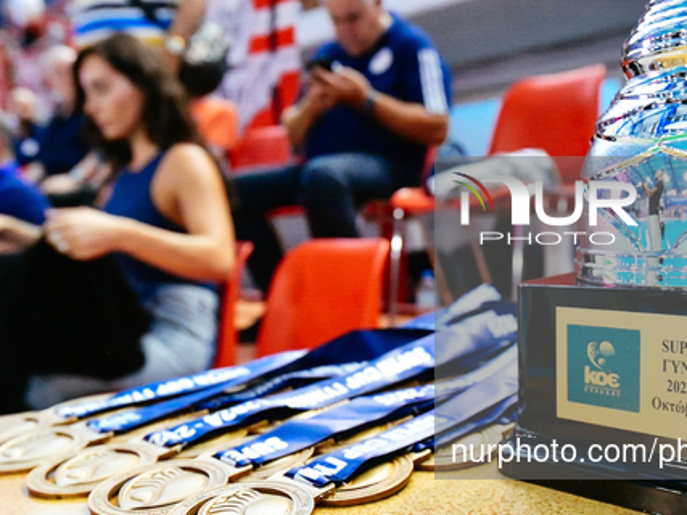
- which is deeper the sleeveless top or the red seat near [517, 129]
- the red seat
- which is deeper the point at [443, 446] or the point at [647, 351]
- the point at [443, 446]
- which is deeper the point at [404, 370] or the point at [366, 168]
- the point at [366, 168]
